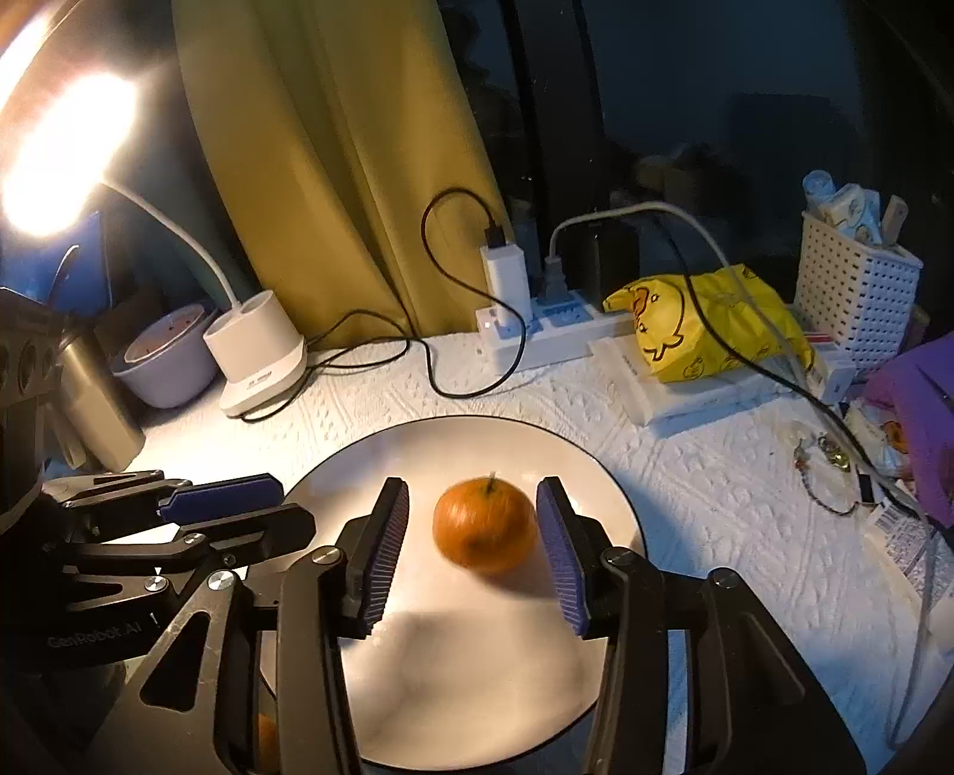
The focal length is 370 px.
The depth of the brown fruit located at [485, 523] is 5.2 in.
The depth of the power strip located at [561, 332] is 10.5 in.
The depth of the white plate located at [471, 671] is 4.5 in.
